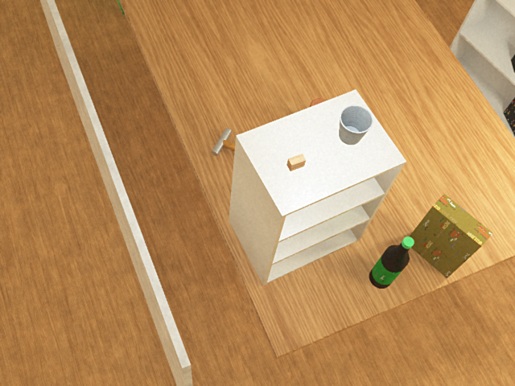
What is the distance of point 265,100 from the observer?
2.22 meters

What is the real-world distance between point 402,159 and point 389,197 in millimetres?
558

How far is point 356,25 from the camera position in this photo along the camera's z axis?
2432mm

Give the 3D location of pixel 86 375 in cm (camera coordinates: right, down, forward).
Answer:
(-69.0, 73.6, 239.1)

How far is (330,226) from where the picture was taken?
1.80 meters

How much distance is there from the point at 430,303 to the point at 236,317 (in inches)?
34.27

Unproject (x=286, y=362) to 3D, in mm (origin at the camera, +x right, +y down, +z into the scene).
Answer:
(120, 709, 2478)

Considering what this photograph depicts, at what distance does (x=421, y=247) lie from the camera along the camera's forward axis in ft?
6.36

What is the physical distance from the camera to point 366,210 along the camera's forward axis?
181.9cm

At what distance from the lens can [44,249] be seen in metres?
2.62

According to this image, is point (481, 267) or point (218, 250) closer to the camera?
point (481, 267)

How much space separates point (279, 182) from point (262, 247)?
304 millimetres

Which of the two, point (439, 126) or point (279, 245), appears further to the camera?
point (439, 126)

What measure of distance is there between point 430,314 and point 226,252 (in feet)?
3.10

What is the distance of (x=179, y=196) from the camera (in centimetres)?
279.6

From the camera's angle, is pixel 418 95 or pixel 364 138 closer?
pixel 364 138

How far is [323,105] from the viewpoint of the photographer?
1587 mm
